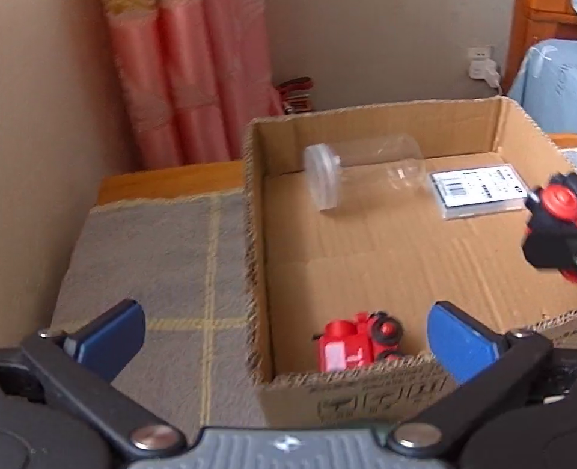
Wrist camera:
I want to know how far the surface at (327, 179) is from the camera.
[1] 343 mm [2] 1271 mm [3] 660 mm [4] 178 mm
1
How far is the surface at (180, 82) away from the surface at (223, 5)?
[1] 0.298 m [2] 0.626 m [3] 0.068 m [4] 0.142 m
4
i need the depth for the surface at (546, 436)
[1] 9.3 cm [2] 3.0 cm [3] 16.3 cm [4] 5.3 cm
4
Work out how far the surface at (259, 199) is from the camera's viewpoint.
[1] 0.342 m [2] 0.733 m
1
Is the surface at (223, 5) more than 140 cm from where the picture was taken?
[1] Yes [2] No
2
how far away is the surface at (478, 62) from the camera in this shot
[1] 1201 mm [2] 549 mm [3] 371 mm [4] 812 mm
1
